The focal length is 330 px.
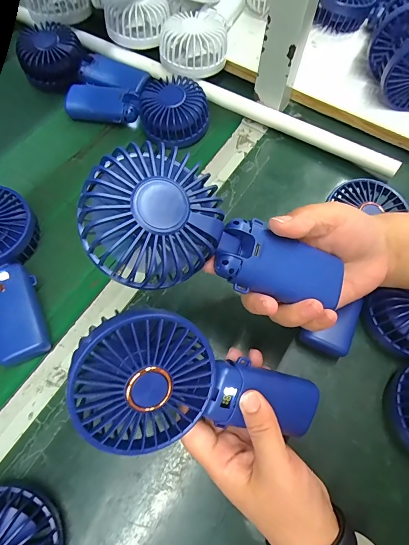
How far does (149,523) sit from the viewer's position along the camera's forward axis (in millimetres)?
262

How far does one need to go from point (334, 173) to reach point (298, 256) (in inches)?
9.26

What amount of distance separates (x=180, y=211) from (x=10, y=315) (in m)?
0.21

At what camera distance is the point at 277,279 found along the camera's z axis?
0.22 metres

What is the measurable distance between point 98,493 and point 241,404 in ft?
0.49

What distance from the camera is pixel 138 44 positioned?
0.44m

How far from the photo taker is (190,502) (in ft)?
0.88

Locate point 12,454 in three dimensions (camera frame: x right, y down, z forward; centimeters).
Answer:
(-15.9, 15.1, 27.4)

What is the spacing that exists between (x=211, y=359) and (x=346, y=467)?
173 mm

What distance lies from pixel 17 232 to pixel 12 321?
0.290ft

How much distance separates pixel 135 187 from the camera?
7.27 inches

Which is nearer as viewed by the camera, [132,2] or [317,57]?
[132,2]

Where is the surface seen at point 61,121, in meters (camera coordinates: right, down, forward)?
(-0.193, -0.203, 0.446)

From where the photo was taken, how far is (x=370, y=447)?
0.29 metres

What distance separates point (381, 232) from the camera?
0.25 meters

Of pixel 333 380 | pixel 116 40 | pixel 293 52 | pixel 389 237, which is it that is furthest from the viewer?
pixel 116 40

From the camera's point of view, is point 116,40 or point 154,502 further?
point 116,40

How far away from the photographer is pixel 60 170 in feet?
1.37

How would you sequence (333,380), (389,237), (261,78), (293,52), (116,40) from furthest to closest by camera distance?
(116,40) > (261,78) > (293,52) > (333,380) > (389,237)

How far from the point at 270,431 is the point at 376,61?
0.46 meters

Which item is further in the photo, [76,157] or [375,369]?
[76,157]

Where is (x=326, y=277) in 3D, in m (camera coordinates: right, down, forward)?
(0.088, 0.004, 0.238)

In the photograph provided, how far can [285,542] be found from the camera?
0.21 meters
